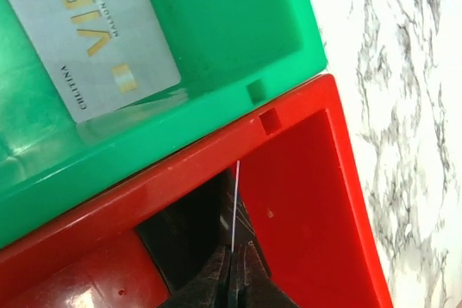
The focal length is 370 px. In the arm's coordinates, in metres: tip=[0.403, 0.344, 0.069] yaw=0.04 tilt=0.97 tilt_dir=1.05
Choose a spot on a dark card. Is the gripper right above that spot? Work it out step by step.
Dark card: at (180, 232)
Going straight down, the gripper lands at: (188, 237)
Offset right in the picture ≈ -0.003 m
Offset up in the picture ≈ 0.003 m
Picture right, in the arm's axes = (cos(yaw), sin(yaw)) = (cos(0.04), sin(0.04)) = (0.999, 0.040)
Picture up, in the arm's axes = (-sin(yaw), cos(yaw)) = (-0.040, 0.999)
Move = offset right · picture right + offset up · picture up = -0.003 · (0.999, 0.040) + 0.003 · (-0.040, 0.999) = (-0.003, 0.003) m
Goal = tip + move = (0.403, 0.344) + (-0.003, 0.003) = (0.400, 0.347) m
Distance to move = √((-0.003)² + 0.003²) = 0.004 m
Lined up (within 0.02 m)? 0.004 < 0.02, so yes
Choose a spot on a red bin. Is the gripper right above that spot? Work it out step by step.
Red bin: at (324, 203)
Going straight down, the gripper lands at: (188, 237)
Offset right in the picture ≈ 0.035 m
Offset up in the picture ≈ 0.019 m
Picture right, in the arm's axes = (cos(yaw), sin(yaw)) = (cos(0.04), sin(0.04)) = (0.999, 0.040)
Picture up, in the arm's axes = (-sin(yaw), cos(yaw)) = (-0.040, 0.999)
Move = offset right · picture right + offset up · picture up = 0.035 · (0.999, 0.040) + 0.019 · (-0.040, 0.999) = (0.034, 0.020) m
Goal = tip + move = (0.403, 0.344) + (0.034, 0.020) = (0.437, 0.364) m
Distance to move = √(0.034² + 0.020²) = 0.039 m
Lined up (within 0.02 m)? 0.039 ≥ 0.02, so no
